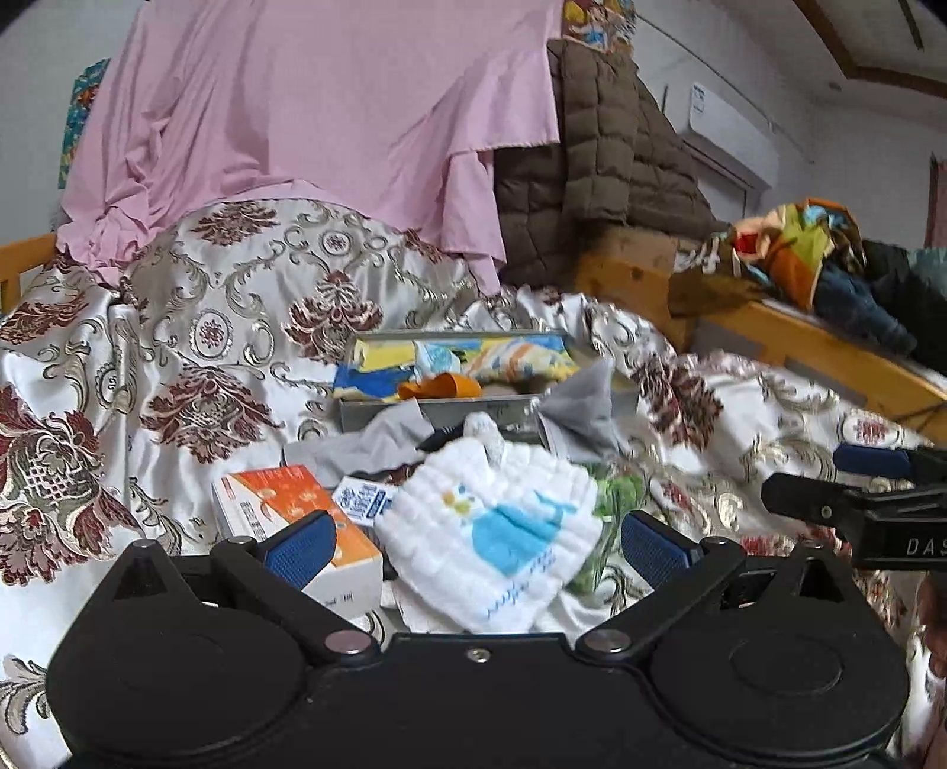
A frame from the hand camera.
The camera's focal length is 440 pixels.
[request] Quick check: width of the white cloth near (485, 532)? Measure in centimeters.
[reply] 11.7 centimeters
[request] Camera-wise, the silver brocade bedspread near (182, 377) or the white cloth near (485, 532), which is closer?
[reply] The white cloth
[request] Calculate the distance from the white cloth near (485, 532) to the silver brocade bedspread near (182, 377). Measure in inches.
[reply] 15.6 inches
